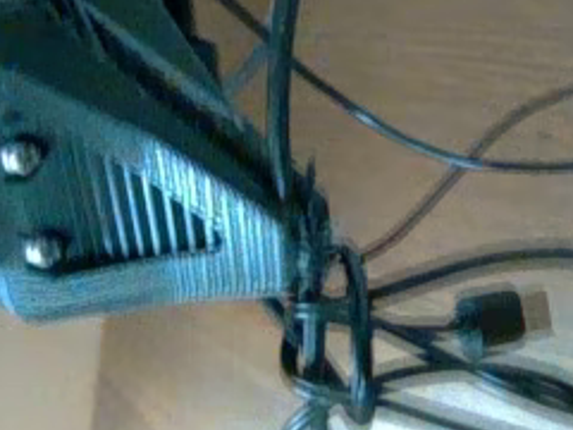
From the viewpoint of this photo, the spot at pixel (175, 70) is 6.2 in away.
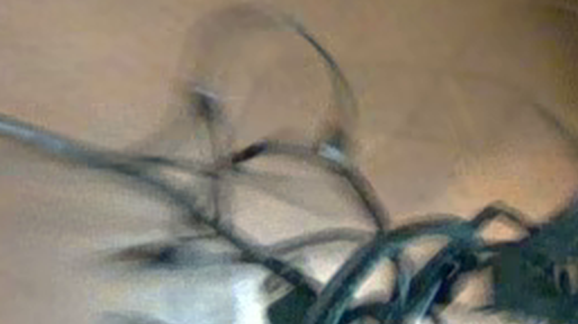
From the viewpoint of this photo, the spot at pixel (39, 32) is 17.1 in away.
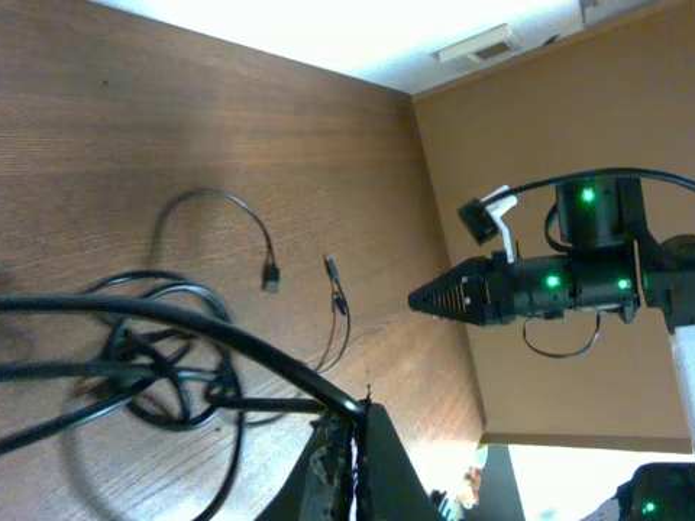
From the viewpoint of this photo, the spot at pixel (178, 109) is 18.6 in away.
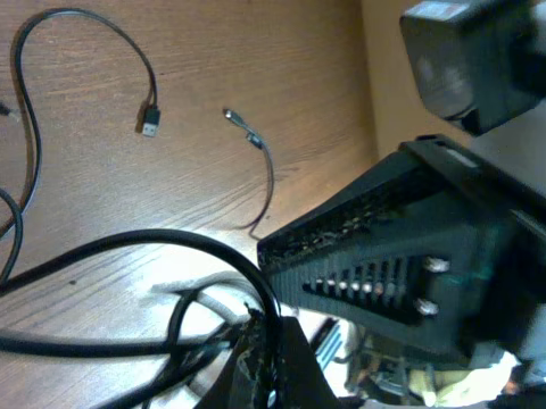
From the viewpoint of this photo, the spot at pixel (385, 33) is 31.7 in away.
